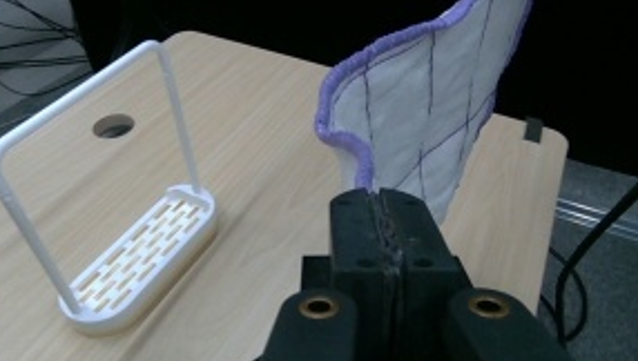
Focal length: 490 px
the surface at column 438, row 319 distance from viewpoint ... 8 cm
the rack at column 130, row 237 distance from viewpoint ... 46 cm
the surface at column 507, row 306 distance from viewpoint ... 7 cm
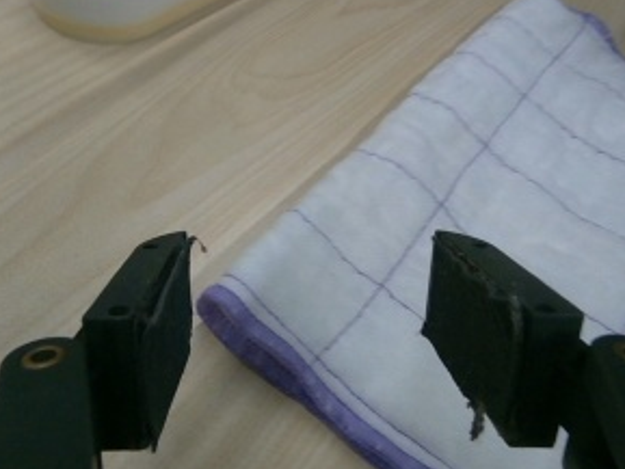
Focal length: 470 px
the cloth at column 489, row 189 distance from viewpoint ... 21 cm
the surface at column 401, row 353 distance from viewpoint ... 16 cm
the surface at column 574, row 364 distance from viewpoint ... 7 cm
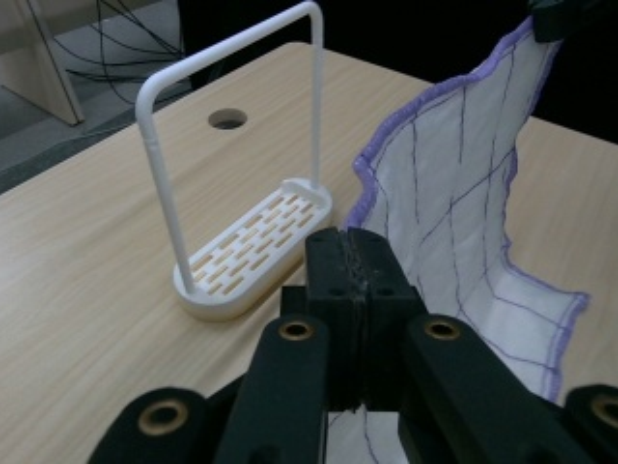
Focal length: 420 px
the surface at column 582, row 194 distance from viewpoint ... 44 cm
the rack at column 242, row 203 distance from viewpoint ... 42 cm
the surface at column 6, row 43 distance from viewpoint ... 129 cm
